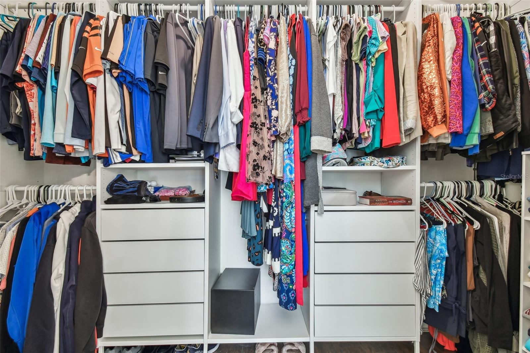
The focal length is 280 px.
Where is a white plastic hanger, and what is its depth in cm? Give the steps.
Location: (431, 209)
Opposite edges: (423, 188), (446, 227)
Apparent size = sqrt((446 - 423)^2 + (227 - 188)^2) = 45 px
Physical size ≈ 26.1 cm
Depth = focal length * physical size / apparent size = 280 * 26.1 / 45 = 162.4 cm
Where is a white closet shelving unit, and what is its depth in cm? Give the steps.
Location: (158, 257)
Opposite edges: (151, 343), (166, 164)
Apparent size = sqrt((166 - 151)^2 + (343 - 164)^2) = 180 px
Physical size ≈ 93.4 cm
Depth = focal length * physical size / apparent size = 280 * 93.4 / 180 = 145.3 cm
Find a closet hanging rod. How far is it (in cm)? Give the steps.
Location: (71, 189)
Opposite edges: (3, 190), (96, 187)
Apparent size = sqrt((96 - 3)^2 + (190 - 187)^2) = 93 px
Physical size ≈ 52.2 cm
Depth = focal length * physical size / apparent size = 280 * 52.2 / 93 = 157.2 cm
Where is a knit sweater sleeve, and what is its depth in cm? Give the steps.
Location: (319, 100)
Opposite edges: (309, 20), (323, 152)
Apparent size = sqrt((323 - 309)^2 + (152 - 20)^2) = 133 px
Physical size ≈ 65.7 cm
Depth = focal length * physical size / apparent size = 280 * 65.7 / 133 = 138.3 cm
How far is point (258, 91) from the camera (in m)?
1.401
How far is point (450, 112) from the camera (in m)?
1.399
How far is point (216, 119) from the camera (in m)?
1.401
